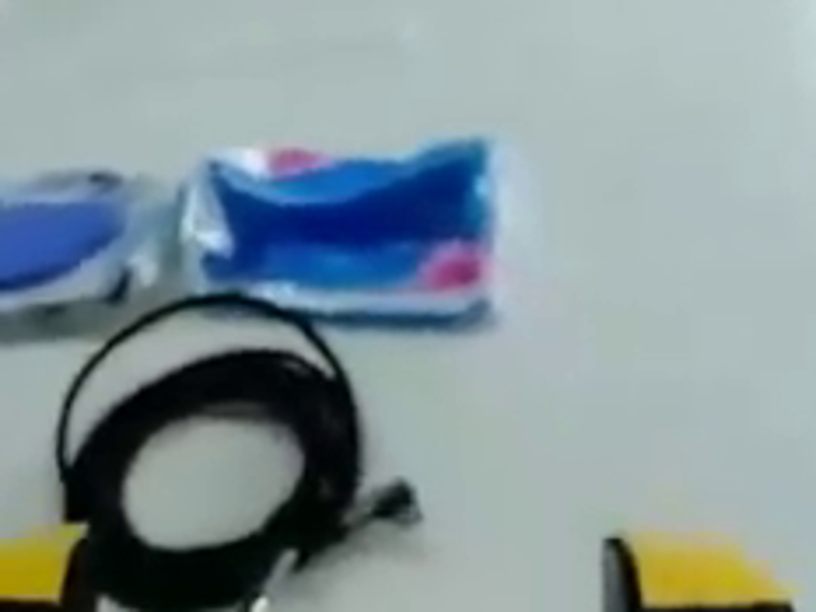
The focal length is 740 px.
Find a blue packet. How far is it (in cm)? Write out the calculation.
Location: (323, 236)
Edge pixels: (180, 232), (492, 232)
Span in pixels = 492 − 180 = 312 px
Actual span ≈ 13.2 cm
Distance = focal length × actual span ÷ span in pixels = 740 × 13.2 ÷ 312 = 31.3 cm
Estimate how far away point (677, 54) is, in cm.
42.7
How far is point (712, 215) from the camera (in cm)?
29.3
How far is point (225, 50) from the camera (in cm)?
57.3
